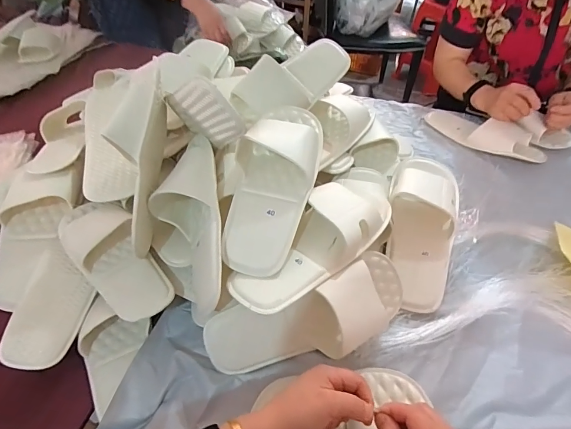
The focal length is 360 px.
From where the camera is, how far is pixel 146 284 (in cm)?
49.6

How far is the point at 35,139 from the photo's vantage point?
77.7cm

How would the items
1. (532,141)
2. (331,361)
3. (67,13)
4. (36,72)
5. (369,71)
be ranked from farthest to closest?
(369,71)
(67,13)
(36,72)
(532,141)
(331,361)

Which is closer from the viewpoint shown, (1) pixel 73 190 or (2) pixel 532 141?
(1) pixel 73 190

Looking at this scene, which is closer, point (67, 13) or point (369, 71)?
point (67, 13)

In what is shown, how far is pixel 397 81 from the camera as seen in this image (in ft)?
8.168

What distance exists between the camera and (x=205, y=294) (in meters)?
0.432

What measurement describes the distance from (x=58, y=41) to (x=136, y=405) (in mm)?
1178

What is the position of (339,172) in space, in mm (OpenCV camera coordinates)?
(95, -73, 635)

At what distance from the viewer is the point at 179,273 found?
1.762 ft

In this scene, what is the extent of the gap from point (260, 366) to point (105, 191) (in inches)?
13.73

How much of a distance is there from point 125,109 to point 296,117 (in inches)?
9.45

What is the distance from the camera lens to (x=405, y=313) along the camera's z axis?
52.3 cm

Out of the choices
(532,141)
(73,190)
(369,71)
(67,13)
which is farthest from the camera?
(369,71)

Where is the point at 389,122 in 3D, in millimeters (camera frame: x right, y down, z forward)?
(261, -229, 899)

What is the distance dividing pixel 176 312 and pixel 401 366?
0.319m

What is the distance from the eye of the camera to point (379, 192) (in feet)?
1.960

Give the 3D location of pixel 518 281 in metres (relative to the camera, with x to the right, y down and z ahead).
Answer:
(0.355, 0.102, 0.549)

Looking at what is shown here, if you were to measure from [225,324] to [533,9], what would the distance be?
3.196ft

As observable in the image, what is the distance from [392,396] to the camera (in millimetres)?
437

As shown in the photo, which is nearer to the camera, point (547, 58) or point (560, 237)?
point (560, 237)

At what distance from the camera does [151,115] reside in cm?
47.4

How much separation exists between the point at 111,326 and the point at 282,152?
13.25 inches
